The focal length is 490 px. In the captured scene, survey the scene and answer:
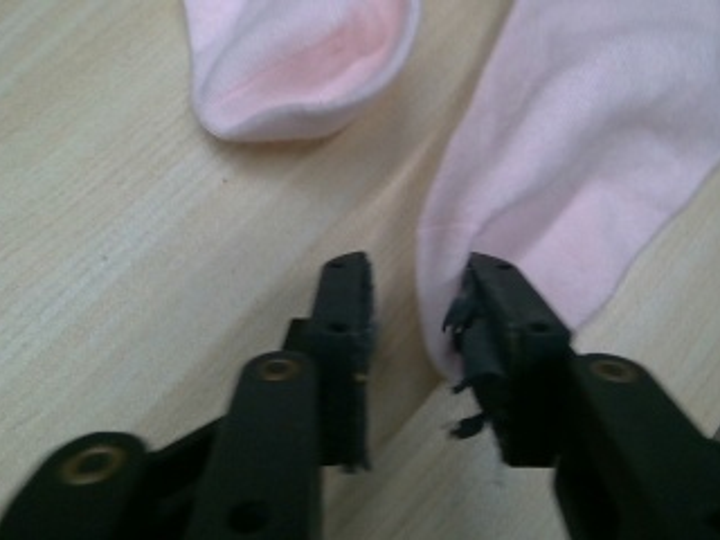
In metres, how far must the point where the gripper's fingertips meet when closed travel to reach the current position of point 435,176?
0.035

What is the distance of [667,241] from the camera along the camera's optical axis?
5.14 inches

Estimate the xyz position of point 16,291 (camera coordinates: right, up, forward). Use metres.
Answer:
(-0.082, -0.005, 0.117)

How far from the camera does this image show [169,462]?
0.066m

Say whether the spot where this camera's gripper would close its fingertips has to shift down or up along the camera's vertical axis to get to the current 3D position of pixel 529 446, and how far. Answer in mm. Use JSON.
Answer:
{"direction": "down", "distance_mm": 22}

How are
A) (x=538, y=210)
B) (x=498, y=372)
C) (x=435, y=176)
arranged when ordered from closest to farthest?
(x=498, y=372) < (x=538, y=210) < (x=435, y=176)

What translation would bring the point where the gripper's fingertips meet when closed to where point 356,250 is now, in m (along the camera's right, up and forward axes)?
(-0.014, 0.011, 0.012)

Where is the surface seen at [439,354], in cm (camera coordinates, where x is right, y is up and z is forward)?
(1.8, -1.9, 10.9)

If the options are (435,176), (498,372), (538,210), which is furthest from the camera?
(435,176)

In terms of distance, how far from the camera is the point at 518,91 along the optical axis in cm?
12.8

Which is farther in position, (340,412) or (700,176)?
(700,176)

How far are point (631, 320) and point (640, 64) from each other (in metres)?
0.070

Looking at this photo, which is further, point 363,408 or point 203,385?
point 203,385

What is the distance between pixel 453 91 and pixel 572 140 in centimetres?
4.1

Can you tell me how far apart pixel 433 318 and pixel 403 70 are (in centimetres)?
7.7

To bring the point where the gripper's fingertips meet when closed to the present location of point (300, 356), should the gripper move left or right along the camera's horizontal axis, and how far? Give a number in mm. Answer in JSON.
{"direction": "left", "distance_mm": 22}

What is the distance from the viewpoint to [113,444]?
63 mm

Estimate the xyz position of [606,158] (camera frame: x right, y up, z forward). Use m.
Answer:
(0.066, 0.030, 0.128)

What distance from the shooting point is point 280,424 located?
6.1 cm

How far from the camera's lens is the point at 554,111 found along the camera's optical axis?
11.4 cm

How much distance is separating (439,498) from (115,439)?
0.254 ft

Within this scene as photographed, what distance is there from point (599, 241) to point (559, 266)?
2.0cm

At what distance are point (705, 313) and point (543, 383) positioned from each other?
0.272 ft

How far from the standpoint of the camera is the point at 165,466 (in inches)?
2.57

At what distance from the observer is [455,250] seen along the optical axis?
0.097 meters

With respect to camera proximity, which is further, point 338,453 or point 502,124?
point 502,124

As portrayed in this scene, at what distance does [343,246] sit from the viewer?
0.409ft
